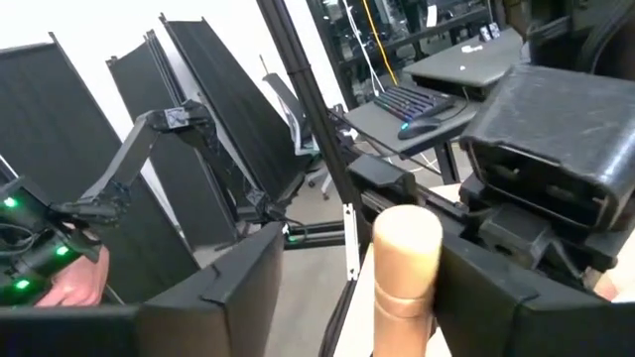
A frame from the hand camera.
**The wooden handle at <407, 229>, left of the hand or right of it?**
right

